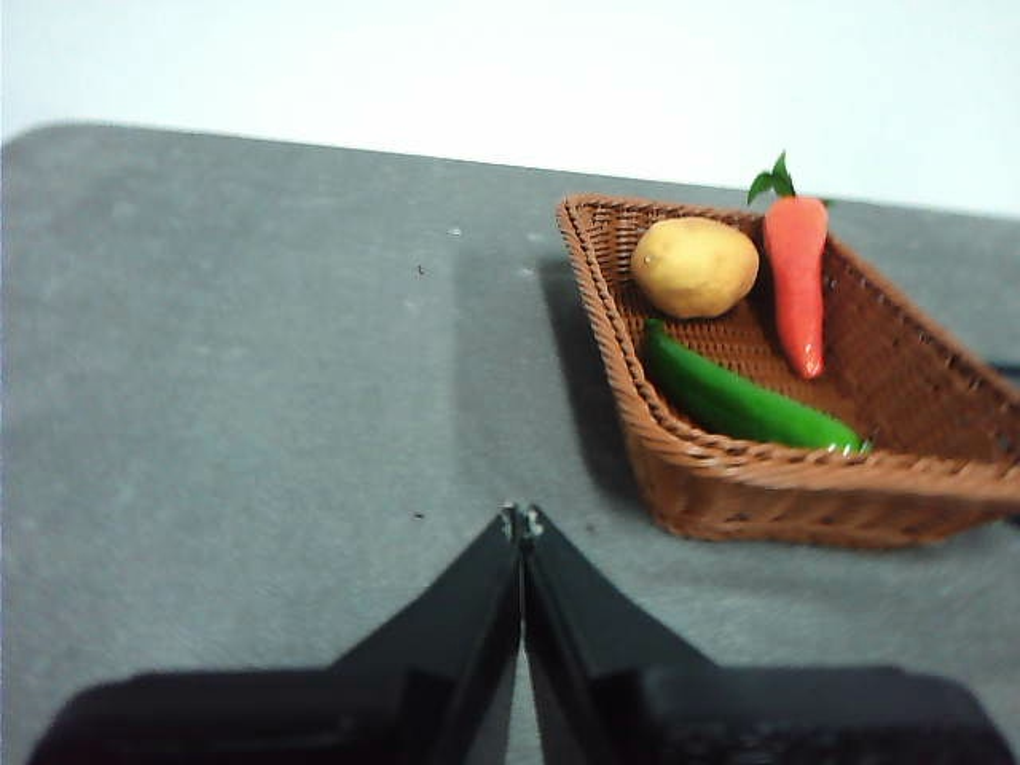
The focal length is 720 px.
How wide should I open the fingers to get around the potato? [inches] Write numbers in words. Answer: three inches
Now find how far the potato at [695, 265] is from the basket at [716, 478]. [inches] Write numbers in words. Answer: eight inches
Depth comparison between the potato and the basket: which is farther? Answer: the potato
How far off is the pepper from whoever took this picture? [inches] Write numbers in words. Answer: thirteen inches
